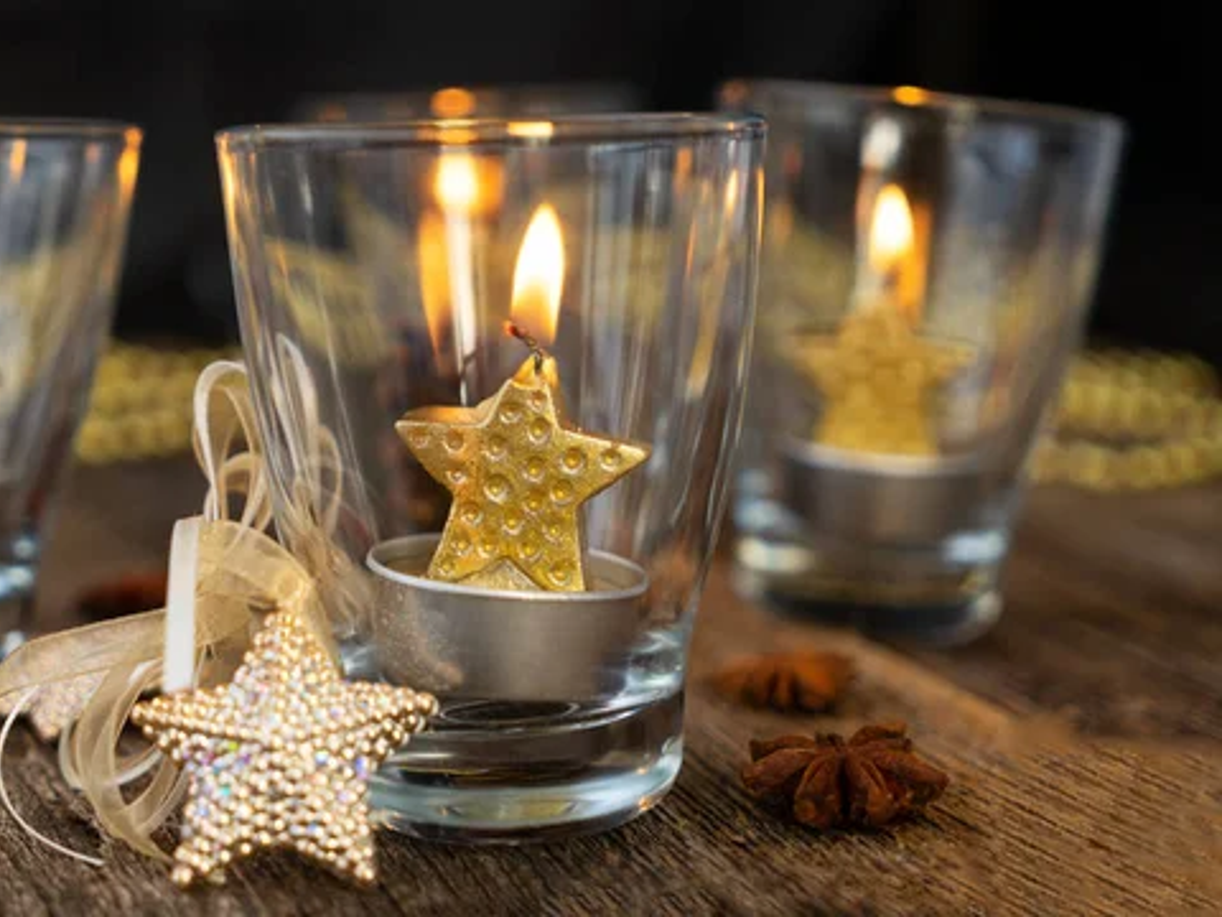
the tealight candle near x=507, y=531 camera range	14.1 inches
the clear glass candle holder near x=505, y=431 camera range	14.0 inches
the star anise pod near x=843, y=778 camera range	14.6 inches
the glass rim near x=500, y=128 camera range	13.5 inches
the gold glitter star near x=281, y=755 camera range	13.6 inches
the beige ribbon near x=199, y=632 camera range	14.7 inches
